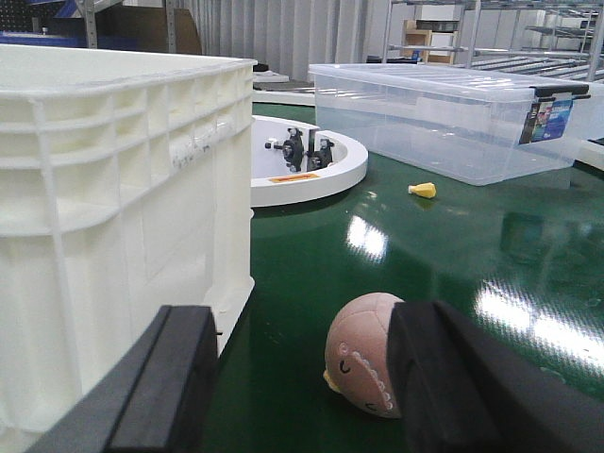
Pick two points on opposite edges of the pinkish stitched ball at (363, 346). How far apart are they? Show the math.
Physical size ~ 7.2 cm
Edges: (362, 409), (364, 295)
Size in pixels = sqrt((364 - 362)**2 + (409 - 295)**2) = 114 px
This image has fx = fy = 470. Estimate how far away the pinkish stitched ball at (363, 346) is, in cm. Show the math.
Distance = focal length * physical size / size in pixels = 470 * 7.2 / 114 = 29.7 cm
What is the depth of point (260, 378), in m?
0.34
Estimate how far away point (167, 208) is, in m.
0.26
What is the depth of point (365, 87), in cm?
105.7
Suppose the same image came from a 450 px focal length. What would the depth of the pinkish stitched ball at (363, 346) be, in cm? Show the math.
Distance = focal length * physical size / size in pixels = 450 * 7.2 / 114 = 28.4 cm
